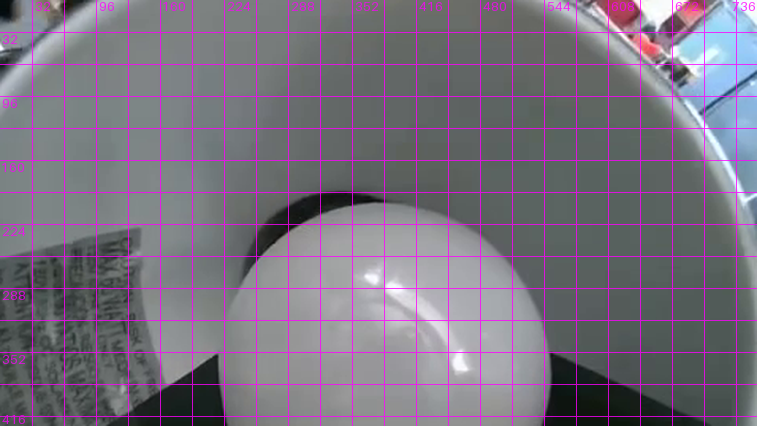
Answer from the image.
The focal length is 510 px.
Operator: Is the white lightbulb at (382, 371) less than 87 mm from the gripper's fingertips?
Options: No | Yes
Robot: Yes
